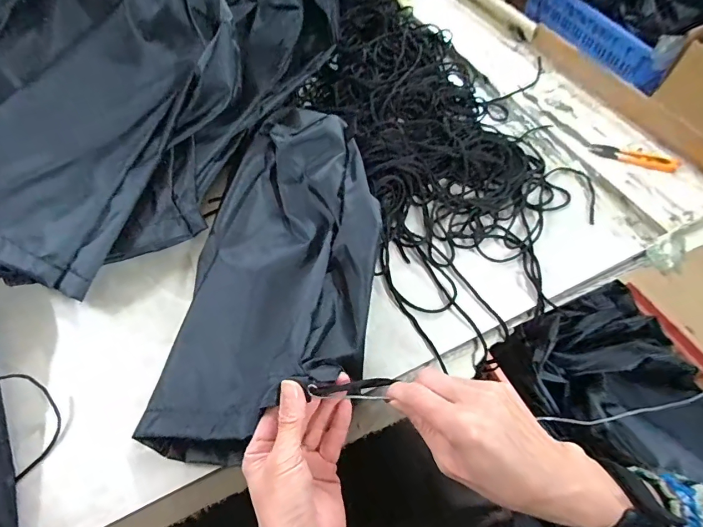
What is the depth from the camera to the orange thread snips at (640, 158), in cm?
53.6
